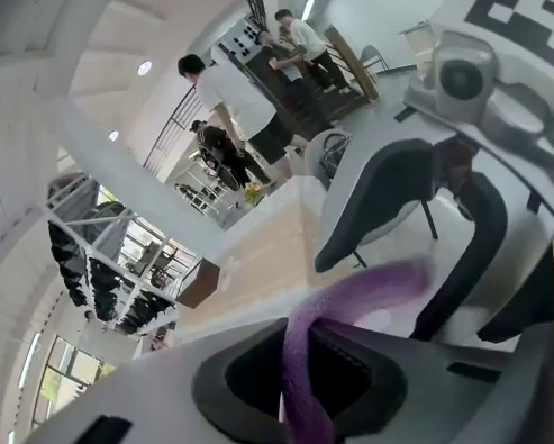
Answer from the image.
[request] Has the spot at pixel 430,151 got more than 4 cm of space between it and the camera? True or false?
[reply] True
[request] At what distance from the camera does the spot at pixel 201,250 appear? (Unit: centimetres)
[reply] 141.6 cm
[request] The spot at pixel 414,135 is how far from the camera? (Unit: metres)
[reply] 0.066 m
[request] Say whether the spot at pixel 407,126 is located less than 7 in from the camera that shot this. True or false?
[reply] True
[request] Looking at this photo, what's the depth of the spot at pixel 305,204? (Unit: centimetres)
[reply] 61.7 cm
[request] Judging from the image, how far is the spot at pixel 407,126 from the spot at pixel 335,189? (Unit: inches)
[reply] 2.2 in
